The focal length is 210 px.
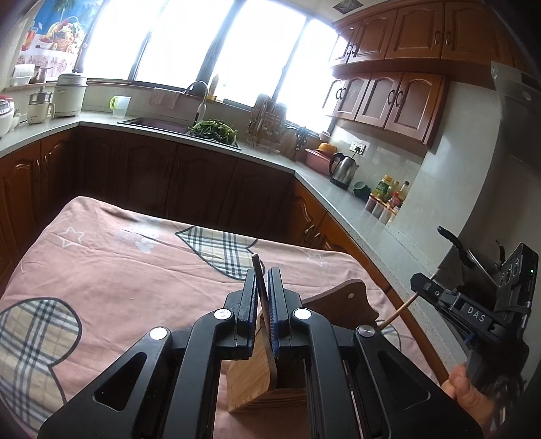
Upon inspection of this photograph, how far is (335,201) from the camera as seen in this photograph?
3.076 ft

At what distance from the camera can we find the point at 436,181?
0.647 meters

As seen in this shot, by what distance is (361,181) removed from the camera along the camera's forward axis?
4.279 feet

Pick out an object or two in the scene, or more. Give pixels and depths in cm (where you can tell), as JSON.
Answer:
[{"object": "thin metal utensil handle", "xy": [258, 270]}, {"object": "dark wooden board", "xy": [340, 301], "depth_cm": 16.3}, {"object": "bamboo utensil holder", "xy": [251, 382], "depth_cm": 13.4}]

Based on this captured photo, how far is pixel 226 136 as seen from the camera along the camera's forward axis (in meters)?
1.266

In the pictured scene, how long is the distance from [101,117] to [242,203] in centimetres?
120.3

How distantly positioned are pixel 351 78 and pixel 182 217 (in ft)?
5.243

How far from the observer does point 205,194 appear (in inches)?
48.23

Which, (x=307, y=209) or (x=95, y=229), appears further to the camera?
(x=307, y=209)

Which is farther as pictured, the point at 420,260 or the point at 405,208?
the point at 405,208

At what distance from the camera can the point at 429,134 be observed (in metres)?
0.636

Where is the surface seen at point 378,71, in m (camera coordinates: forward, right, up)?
(0.927, 0.764, 0.975)

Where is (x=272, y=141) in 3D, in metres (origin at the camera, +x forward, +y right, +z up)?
(1.503, 0.093, 0.604)

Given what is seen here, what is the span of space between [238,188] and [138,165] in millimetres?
626

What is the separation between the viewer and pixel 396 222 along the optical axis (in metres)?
0.843

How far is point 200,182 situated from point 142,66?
1338 mm

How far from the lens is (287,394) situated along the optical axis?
11.9cm

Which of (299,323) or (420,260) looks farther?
(420,260)
